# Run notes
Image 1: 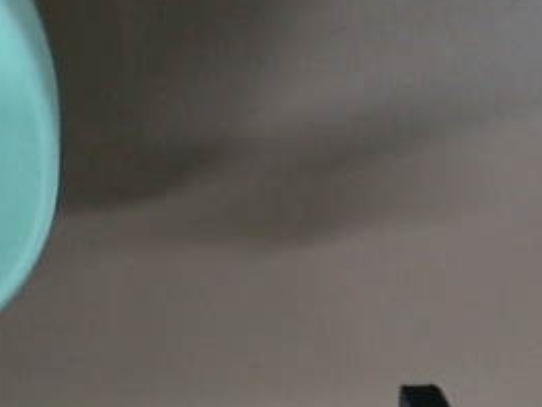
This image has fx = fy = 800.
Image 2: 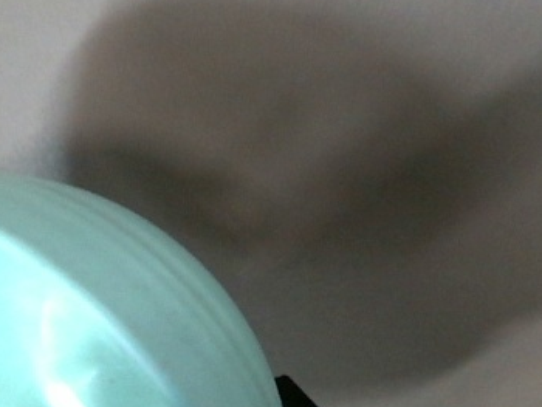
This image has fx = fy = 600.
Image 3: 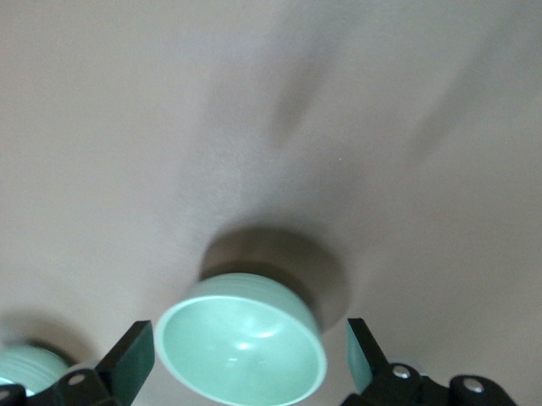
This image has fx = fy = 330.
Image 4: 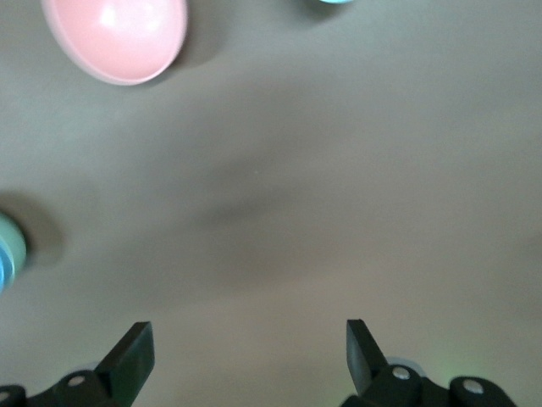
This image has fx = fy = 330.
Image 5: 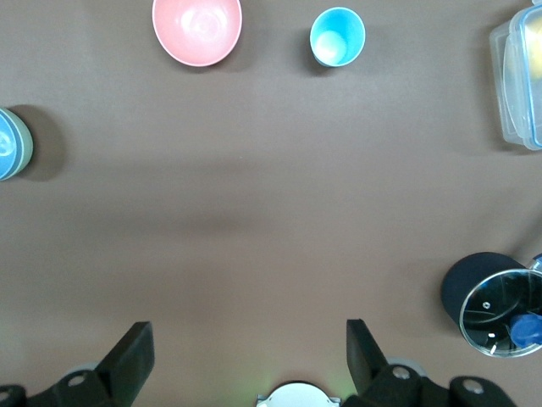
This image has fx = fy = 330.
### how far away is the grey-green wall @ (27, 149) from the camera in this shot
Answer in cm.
55.6

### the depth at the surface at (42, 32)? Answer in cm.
54.7

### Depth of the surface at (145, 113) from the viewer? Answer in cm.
57.6

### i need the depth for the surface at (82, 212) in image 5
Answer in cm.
62.7

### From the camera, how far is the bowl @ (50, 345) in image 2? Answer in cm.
17.3

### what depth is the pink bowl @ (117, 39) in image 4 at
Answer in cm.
35.5

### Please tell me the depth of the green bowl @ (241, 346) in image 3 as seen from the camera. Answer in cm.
29.0

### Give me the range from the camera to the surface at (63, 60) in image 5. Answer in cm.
55.8

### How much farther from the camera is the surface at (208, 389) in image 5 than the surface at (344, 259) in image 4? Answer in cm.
25.3

